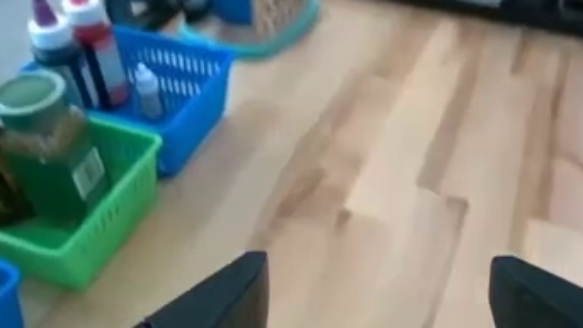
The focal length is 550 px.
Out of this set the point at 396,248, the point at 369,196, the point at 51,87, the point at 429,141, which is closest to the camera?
the point at 51,87

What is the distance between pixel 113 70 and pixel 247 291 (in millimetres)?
432

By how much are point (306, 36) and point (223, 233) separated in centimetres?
27.3

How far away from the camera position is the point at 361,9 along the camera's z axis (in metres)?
0.627

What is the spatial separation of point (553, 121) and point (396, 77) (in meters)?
0.149

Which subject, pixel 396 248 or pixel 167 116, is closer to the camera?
pixel 396 248

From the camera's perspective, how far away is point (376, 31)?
0.592 metres

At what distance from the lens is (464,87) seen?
1.682 feet

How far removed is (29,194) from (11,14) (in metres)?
2.348

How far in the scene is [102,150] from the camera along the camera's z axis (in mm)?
412

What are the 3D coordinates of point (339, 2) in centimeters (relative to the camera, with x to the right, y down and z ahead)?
(5.6, -18.6, 63.9)

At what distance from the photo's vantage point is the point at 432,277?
36.1 centimetres

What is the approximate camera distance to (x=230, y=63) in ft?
1.523

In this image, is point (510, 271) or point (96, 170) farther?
point (96, 170)

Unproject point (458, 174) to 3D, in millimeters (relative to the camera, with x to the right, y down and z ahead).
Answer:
(133, 8, 431)

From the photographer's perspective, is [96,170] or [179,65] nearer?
[96,170]

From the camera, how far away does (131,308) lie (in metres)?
0.355

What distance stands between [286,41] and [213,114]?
0.145 m

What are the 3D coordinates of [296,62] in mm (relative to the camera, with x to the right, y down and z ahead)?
(6, -101, 554)

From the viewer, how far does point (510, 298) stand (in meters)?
0.093

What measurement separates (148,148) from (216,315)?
0.330m

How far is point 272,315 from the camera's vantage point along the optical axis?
347 millimetres

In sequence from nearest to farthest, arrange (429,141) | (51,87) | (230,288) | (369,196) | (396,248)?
1. (230,288)
2. (51,87)
3. (396,248)
4. (369,196)
5. (429,141)
